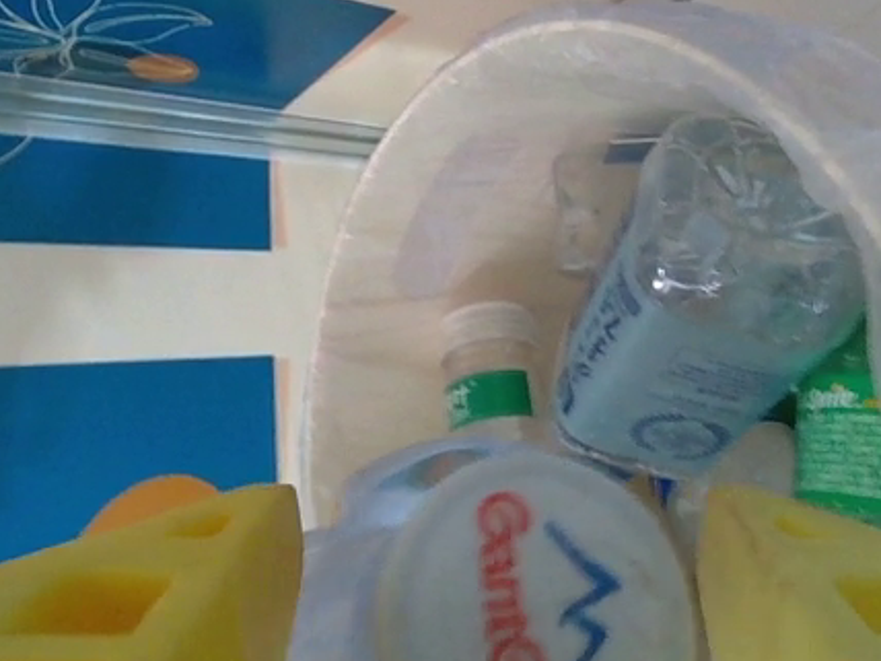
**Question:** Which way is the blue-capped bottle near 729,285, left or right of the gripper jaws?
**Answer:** Right

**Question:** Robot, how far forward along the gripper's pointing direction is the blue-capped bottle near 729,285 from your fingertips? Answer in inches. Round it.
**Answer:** 4 inches

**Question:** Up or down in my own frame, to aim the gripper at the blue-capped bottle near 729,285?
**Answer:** Down

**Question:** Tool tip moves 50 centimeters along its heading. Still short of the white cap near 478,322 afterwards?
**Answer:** No

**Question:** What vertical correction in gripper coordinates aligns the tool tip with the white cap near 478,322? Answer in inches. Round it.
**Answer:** Down by 4 inches

